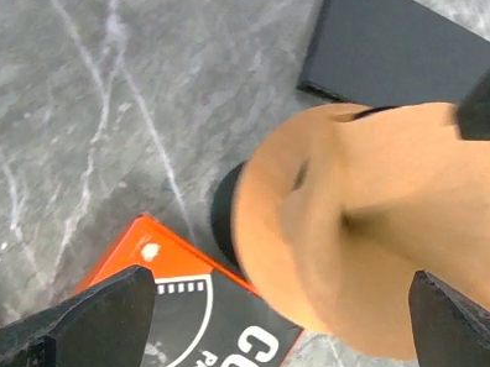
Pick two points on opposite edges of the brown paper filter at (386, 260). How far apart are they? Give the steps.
Physical span ≈ 9.1 cm
Edges: (386, 111), (386, 356)
Span in the image = 356 - 111 = 245 px
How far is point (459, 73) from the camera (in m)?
0.447
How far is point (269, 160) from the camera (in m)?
0.262
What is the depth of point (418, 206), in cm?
24.0
